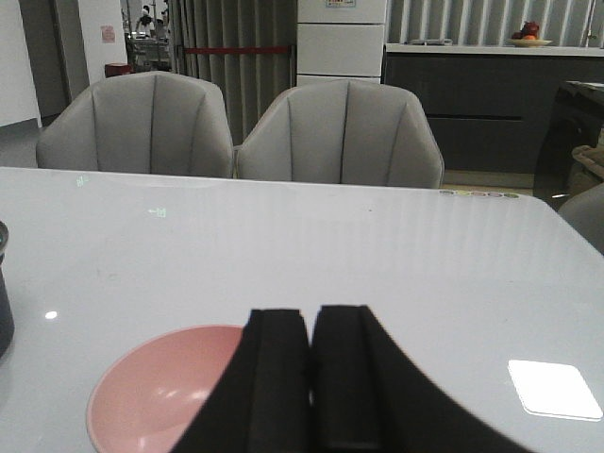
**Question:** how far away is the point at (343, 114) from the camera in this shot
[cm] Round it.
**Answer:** 115 centimetres.

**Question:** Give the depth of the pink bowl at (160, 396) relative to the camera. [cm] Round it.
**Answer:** 33 centimetres.

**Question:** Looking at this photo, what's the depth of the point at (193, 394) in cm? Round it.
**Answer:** 34 centimetres.

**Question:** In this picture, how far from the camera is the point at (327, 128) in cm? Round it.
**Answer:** 115 centimetres.

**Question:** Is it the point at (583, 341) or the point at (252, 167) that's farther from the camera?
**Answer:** The point at (252, 167).

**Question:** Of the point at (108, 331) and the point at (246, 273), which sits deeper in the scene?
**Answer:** The point at (246, 273).

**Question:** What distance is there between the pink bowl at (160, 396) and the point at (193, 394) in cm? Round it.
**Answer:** 2 centimetres.

